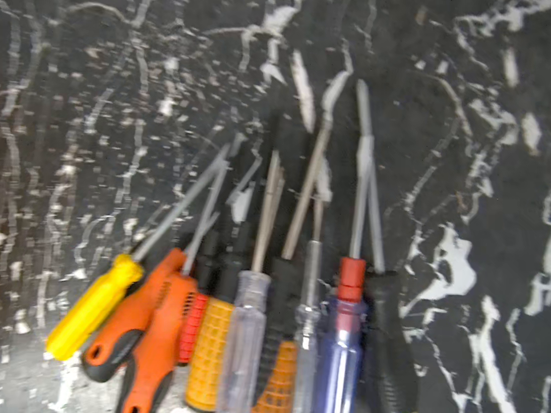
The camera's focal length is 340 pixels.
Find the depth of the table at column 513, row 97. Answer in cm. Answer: 23.0
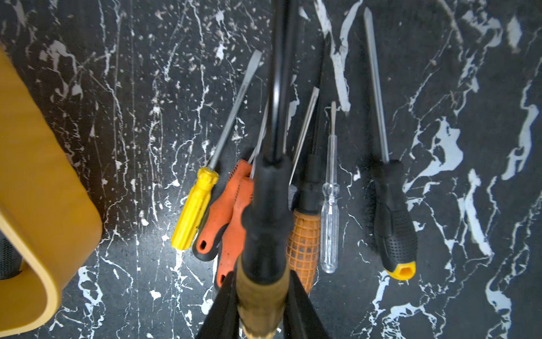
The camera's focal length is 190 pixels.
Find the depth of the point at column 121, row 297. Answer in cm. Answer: 19.8
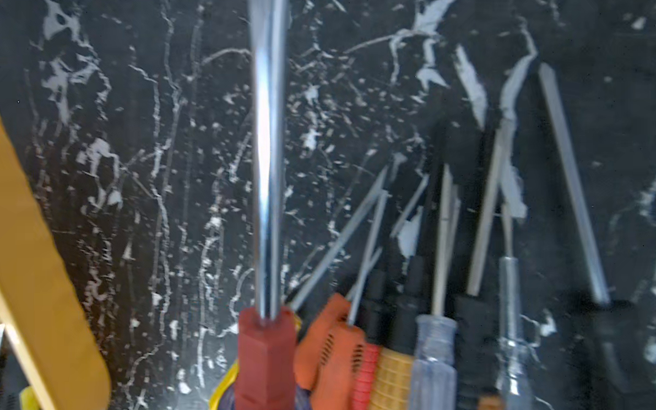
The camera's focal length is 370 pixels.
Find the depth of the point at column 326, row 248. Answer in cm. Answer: 20.0
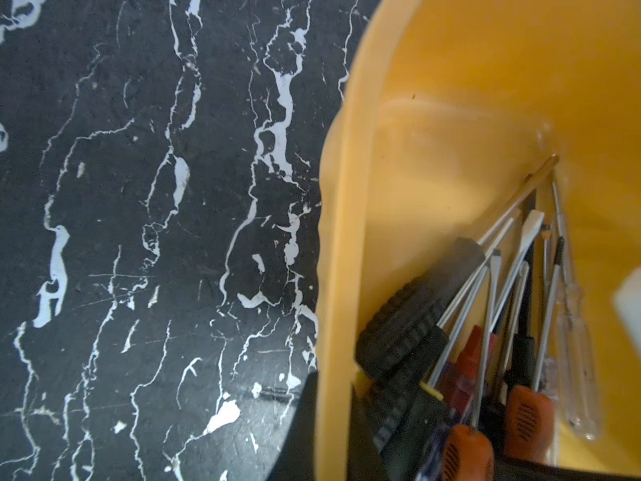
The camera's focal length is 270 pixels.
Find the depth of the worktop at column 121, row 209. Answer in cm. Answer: 15.8
